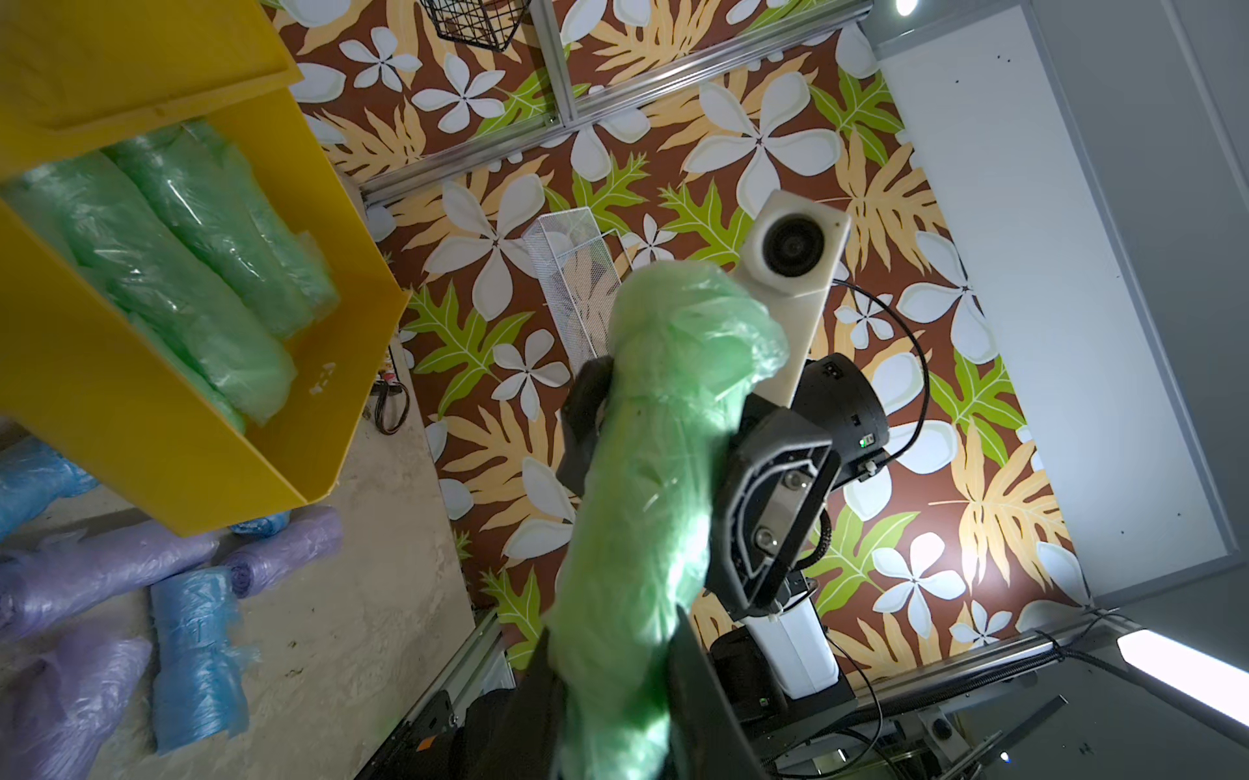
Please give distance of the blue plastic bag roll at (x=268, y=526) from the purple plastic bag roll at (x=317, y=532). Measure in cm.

4.6 cm.

